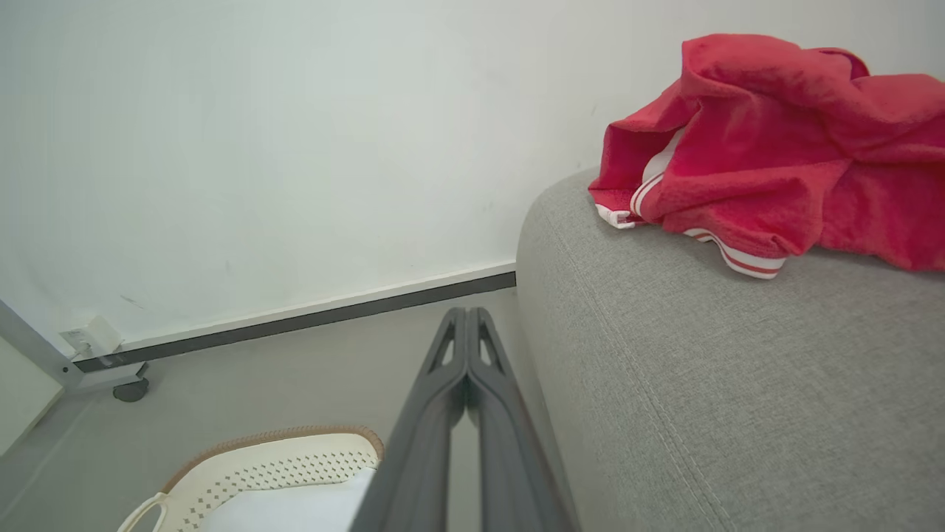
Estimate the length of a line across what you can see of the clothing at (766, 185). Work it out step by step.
Real span ≈ 14.9 cm
Edges: (766, 36), (766, 278)
Apparent span = 278 − 36 = 242 px
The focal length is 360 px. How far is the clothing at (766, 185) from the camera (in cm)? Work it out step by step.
Distance from the camera = focal length × real span ÷ apparent span = 360 × 14.9 ÷ 242 = 22.2 cm
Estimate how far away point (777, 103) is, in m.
0.210
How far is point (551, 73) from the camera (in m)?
0.583
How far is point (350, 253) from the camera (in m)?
0.762
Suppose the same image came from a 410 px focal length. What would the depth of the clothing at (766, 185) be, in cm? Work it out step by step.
Distance from the camera = focal length × real span ÷ apparent span = 410 × 14.9 ÷ 242 = 25.2 cm
